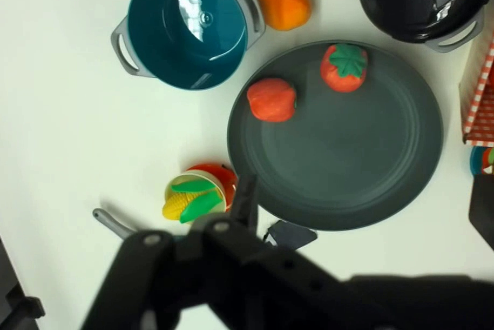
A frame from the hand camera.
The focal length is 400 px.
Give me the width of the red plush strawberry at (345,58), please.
roughly 0.045 meters
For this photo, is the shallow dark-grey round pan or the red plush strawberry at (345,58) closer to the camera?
the red plush strawberry
